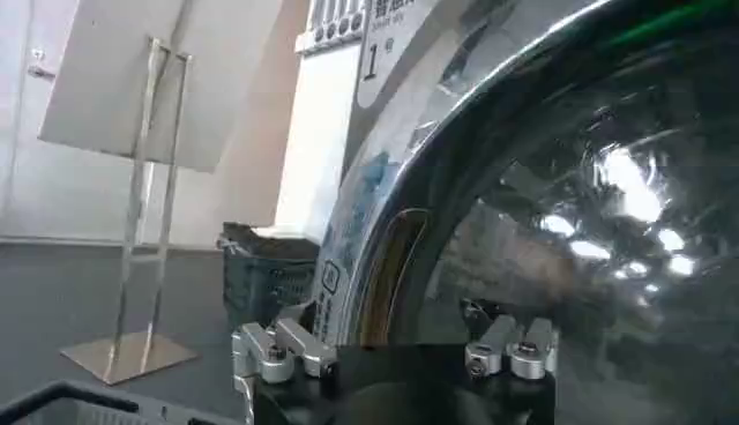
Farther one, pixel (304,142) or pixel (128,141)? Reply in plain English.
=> Pixel (304,142) is farther.
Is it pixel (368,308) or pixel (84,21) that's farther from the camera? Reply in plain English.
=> Pixel (84,21) is farther.
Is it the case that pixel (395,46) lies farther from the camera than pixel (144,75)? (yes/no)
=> no
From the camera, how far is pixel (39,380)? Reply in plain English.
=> Around 101.0 cm.
